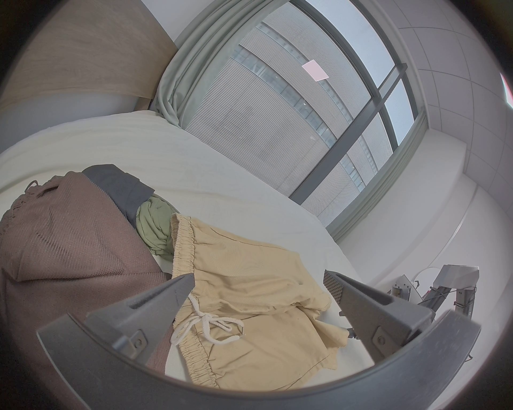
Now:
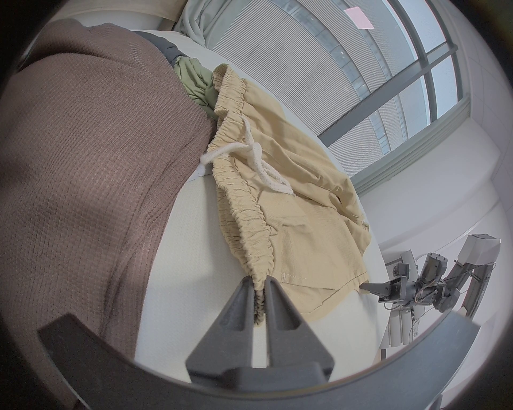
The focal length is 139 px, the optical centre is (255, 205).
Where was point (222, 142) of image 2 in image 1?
[184, 317]
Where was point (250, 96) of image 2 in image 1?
[199, 263]
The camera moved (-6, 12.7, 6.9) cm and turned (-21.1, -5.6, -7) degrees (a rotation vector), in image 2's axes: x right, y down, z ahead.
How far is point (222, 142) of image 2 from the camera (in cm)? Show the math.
In image 1: (184, 317)
Lens distortion: too large to triangulate
Depth by eye ≈ 11.3 cm
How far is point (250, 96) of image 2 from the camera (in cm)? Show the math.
In image 1: (199, 263)
Lens distortion: too large to triangulate
Depth by eye ≈ 13.4 cm
